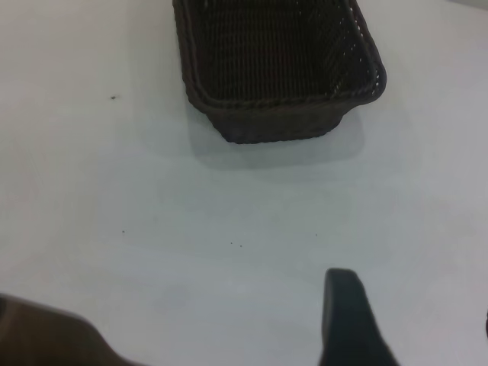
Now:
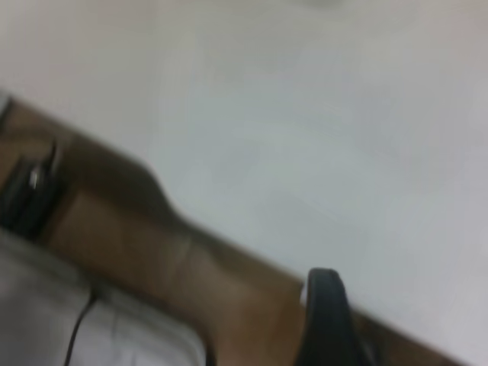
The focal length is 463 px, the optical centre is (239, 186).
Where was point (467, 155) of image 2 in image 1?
[368, 247]
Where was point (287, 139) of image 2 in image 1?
[214, 259]
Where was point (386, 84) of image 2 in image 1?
[288, 200]
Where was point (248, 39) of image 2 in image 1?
[165, 182]
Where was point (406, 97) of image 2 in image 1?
[306, 208]
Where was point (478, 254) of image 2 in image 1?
[403, 332]
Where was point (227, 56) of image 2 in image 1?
[149, 198]
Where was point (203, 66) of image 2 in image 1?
[128, 210]
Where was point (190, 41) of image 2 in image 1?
[114, 192]
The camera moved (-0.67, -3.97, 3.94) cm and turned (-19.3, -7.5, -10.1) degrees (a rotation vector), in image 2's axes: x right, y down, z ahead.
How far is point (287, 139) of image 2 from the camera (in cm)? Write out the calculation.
Match in image 1: (214, 259)
Lens distortion: small
With the camera's turn undone = (214, 259) rotated by (19.3, 7.5, 10.1) degrees = (276, 102)
Disparity in y = 102 - 139 = -37 px
Pixels from centre = 102 - 186 = -84 px
Depth = (focal length · move down - pixels from centre · move ahead) / disparity = (463 · (-3.97) - (-84) · 3.94) / (-37) = (-1838.11 - (-330.96)) / (-37) = -1507.15 / (-37) = 40.7 cm
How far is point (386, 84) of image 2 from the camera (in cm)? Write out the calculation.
Match in image 1: (288, 200)
Lens distortion: small
With the camera's turn undone = (288, 200) rotated by (19.3, 7.5, 10.1) degrees = (365, 53)
Disparity in y = 53 - 84 = -31 px
Pixels from centre = 53 - 186 = -133 px
Depth = (focal length · move down - pixels from centre · move ahead) / disparity = (463 · (-3.97) - (-133) · 3.94) / (-31) = (-1838.11 - (-524.02)) / (-31) = -1314.09 / (-31) = 42.4 cm
